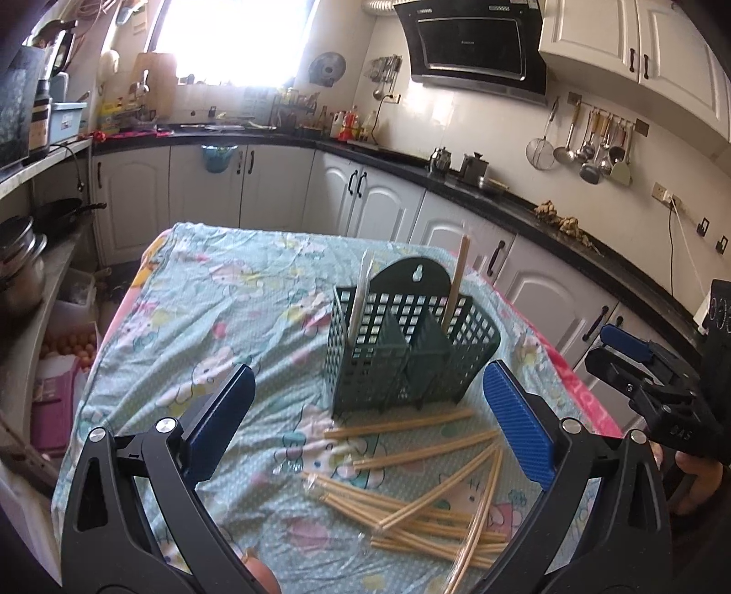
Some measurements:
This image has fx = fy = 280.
What is the Euclidean distance between the point at column 566, row 102 and the point at column 367, row 125, in millimeters?
roughly 1333 mm

Let me know the depth of the point at column 328, row 273. Use millimeters.
roughly 533 mm

I want to know how far the point at column 367, row 125 is from the camera. Use millimeters.
roughly 1750 mm

